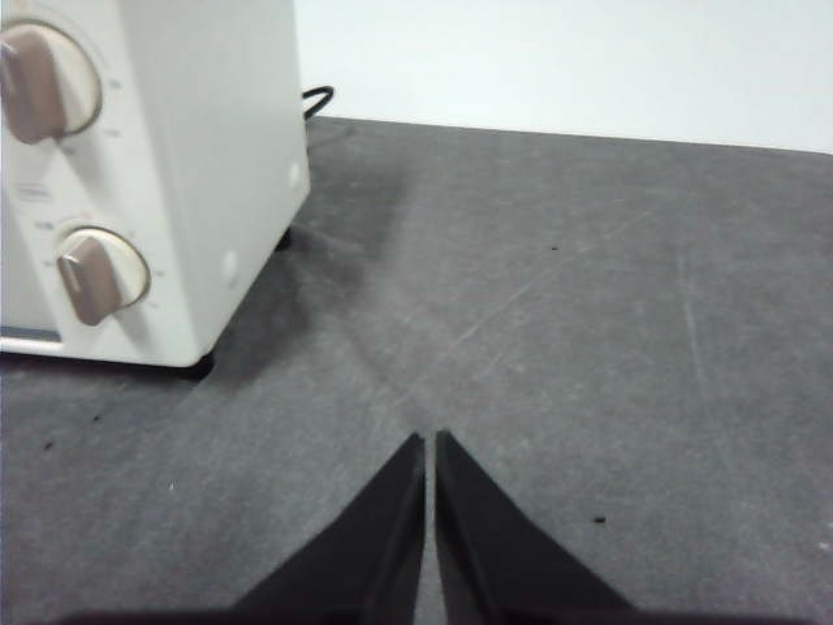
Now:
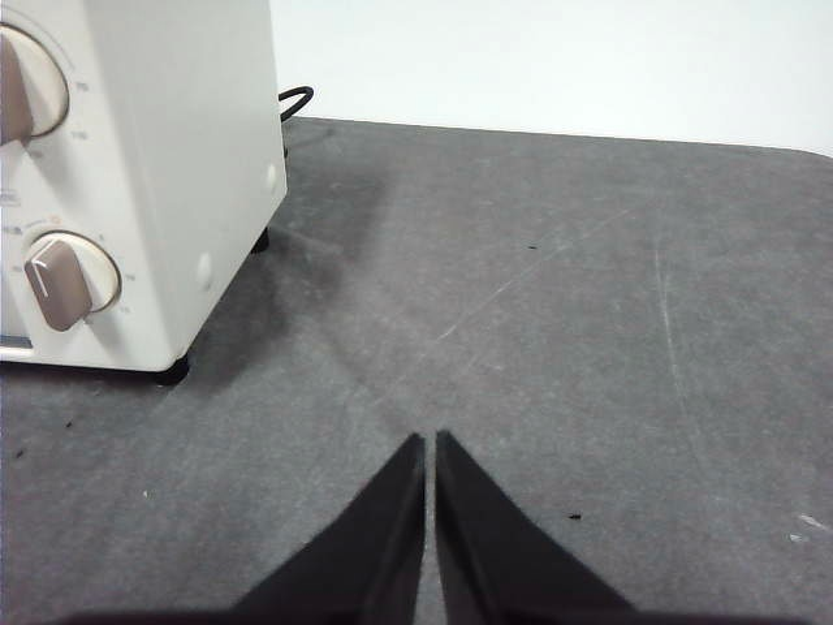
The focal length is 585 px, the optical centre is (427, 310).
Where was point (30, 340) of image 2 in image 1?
[59, 334]
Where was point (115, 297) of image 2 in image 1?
[144, 293]
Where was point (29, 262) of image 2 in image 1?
[61, 257]
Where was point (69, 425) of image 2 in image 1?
[97, 418]
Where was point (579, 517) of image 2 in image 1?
[603, 521]
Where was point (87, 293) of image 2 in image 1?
[117, 289]
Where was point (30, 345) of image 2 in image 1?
[59, 339]
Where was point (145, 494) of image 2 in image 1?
[171, 487]
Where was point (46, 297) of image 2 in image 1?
[77, 292]
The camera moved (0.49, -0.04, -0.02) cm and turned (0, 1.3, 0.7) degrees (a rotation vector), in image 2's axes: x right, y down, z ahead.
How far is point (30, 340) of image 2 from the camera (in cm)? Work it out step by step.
Match in image 1: (59, 334)
Lens distortion: small
Corrected for the turn = (59, 334) rotated by (0, -1.3, -0.7) degrees = (41, 339)
Disparity in x = 41 - 30 = 11 px
Pixels from centre = 41 - 427 = -386 px
Depth = (focal length × move right - pixels from centre × move ahead) / disparity = (585 × 0.49 - (-386) × (-0.02)) / 11 = (286.65 - 7.72) / 11 = 278.93 / 11 = 25.4 cm
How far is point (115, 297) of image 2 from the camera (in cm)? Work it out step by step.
Match in image 1: (144, 293)
Lens distortion: small
Corrected for the turn = (144, 293) rotated by (0, -1.3, -0.7) degrees = (127, 296)
Disparity in x = 127 - 115 = 12 px
Pixels from centre = 127 - 427 = -300 px
Depth = (focal length × move right - pixels from centre × move ahead) / disparity = (585 × 0.49 - (-300) × (-0.02)) / 12 = (286.65 - 6) / 12 = 280.65 / 12 = 23.4 cm
